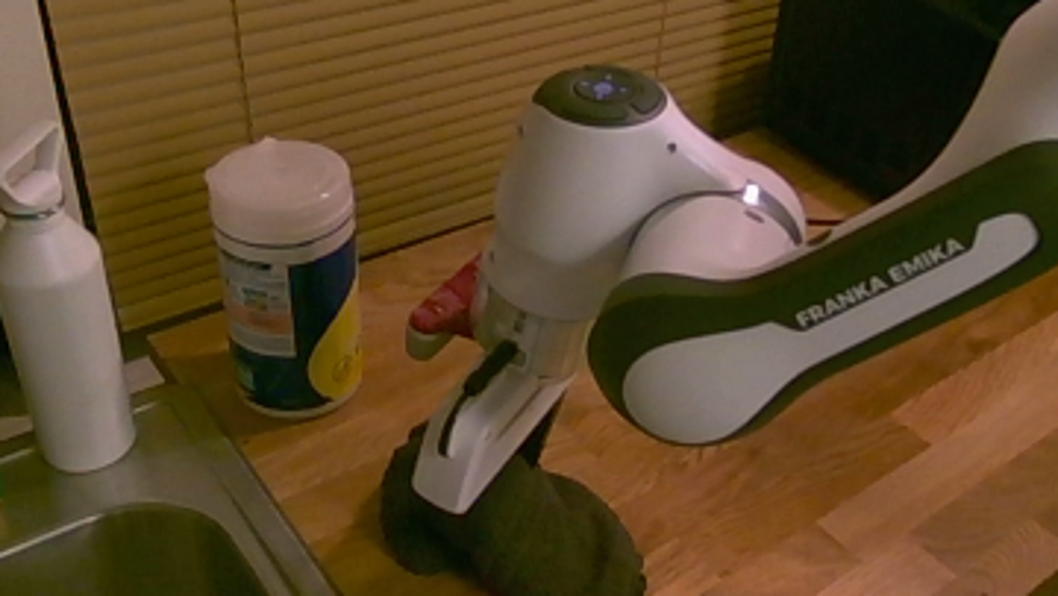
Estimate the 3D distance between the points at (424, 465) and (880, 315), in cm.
29.4
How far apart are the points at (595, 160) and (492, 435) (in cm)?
17.9
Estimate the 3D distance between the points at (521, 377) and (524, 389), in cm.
0.7
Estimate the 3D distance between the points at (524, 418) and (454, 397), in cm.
6.8
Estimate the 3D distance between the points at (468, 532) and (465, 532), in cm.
0.3
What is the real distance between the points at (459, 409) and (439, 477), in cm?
5.8
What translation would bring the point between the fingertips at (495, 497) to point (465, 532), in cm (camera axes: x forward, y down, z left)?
-4.8, 1.3, 1.5
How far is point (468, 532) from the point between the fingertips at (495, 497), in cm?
5.4
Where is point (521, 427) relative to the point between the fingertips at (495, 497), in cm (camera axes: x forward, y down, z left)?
-10.4, -6.7, -2.7
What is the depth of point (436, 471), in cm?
68.6
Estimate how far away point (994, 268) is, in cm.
52.1
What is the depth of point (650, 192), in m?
0.632
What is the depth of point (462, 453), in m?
0.672
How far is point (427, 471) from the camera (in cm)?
68.9
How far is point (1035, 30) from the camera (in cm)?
53.7
